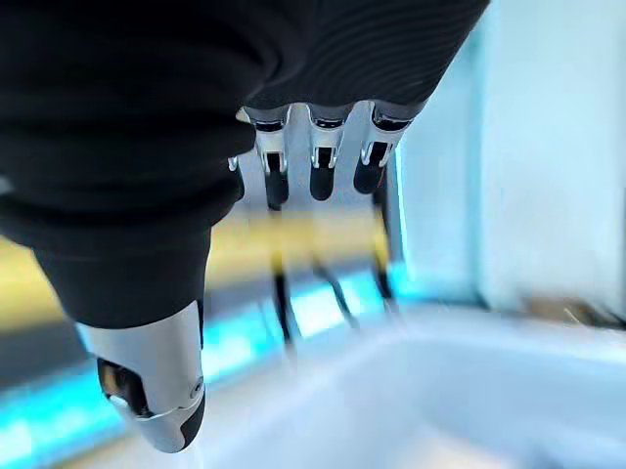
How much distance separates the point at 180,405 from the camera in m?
0.09

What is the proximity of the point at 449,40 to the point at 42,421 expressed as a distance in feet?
1.04

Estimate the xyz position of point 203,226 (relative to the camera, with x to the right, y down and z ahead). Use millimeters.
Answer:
(-19, -5, 62)

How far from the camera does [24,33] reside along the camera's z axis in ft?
0.12

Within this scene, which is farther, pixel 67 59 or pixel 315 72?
pixel 315 72

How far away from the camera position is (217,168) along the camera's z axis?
6.0 centimetres

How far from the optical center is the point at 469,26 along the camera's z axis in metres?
0.07

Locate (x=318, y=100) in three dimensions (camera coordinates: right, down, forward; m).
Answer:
(0.005, -0.040, 0.084)

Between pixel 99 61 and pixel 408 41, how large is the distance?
0.06 metres

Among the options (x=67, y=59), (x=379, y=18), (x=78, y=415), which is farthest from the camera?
(x=78, y=415)

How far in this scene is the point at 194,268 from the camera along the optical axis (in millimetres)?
69

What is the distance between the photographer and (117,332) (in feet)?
0.23

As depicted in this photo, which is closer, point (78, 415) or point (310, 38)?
point (310, 38)

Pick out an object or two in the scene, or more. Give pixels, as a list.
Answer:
- pale box wall [548, 147]

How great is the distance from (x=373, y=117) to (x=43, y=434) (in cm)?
29.9

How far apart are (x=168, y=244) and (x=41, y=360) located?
249 millimetres

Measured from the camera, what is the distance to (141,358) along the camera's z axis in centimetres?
7.5

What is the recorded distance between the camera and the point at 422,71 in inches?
3.11
